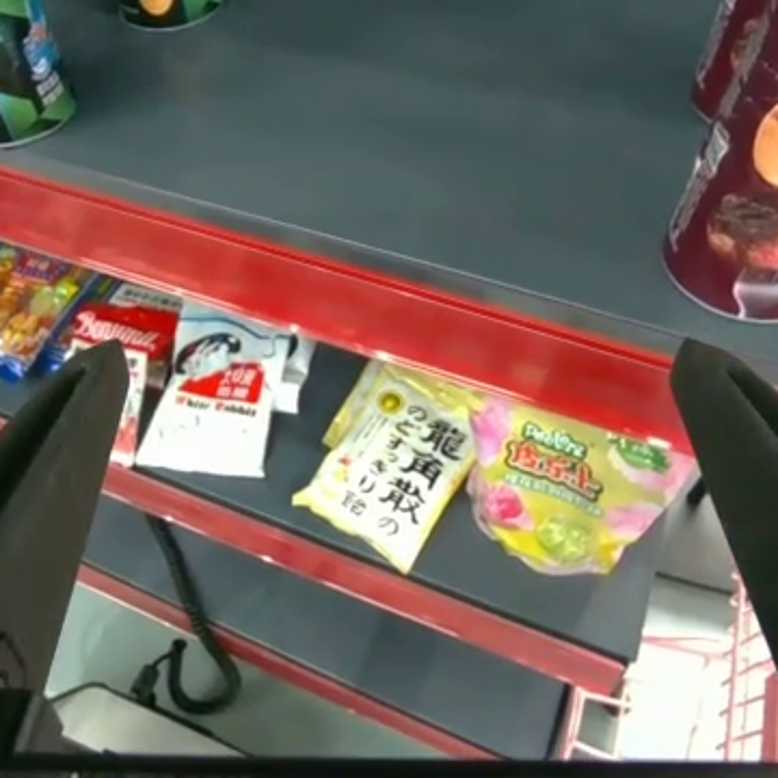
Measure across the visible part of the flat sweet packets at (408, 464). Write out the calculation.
Actual size: about 12.4 cm
Endpoints: (345, 429), (456, 492)
Size in the image = sqrt((456 - 345)^2 + (492 - 429)^2) = 128 px
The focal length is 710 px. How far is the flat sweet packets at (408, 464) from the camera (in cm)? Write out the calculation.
Distance from the camera = focal length * actual size / size in the image = 710 * 12.4 / 128 = 68.8 cm
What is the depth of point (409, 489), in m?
0.67
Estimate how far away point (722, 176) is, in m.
0.24
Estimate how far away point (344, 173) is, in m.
0.34
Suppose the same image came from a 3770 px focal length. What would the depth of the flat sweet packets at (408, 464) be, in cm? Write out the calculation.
Distance from the camera = focal length * actual size / size in the image = 3770 * 12.4 / 128 = 365.2 cm
